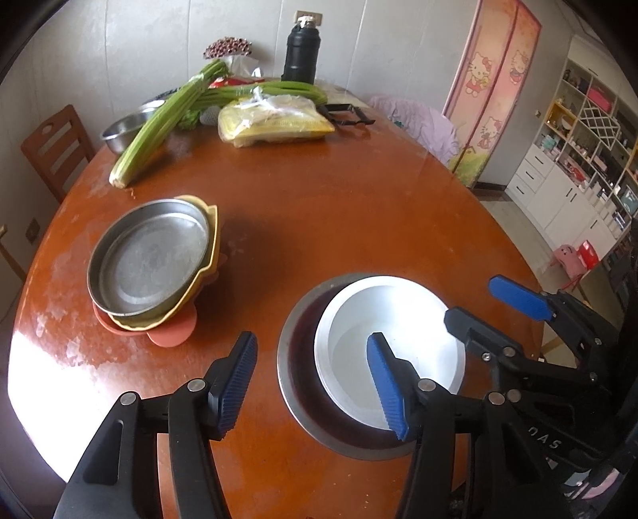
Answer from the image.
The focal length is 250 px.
* **the spot at pixel (x=511, y=329) distance to camera (cm):** 24.2
* **distance to the spot at pixel (x=279, y=138) minus distance to the spot at pixel (x=358, y=397) (cm):** 23.0
* **estimated depth of the spot at pixel (x=394, y=83) (cm):** 103.6
* **the spot at pixel (x=138, y=171) or the spot at pixel (x=109, y=336) in front:** spot at pixel (x=109, y=336)
* **viewer distance to the spot at pixel (x=403, y=306) (cm):** 18.5
* **the spot at pixel (x=394, y=83) distance from the spot at pixel (x=358, y=397) (cm):** 151.6
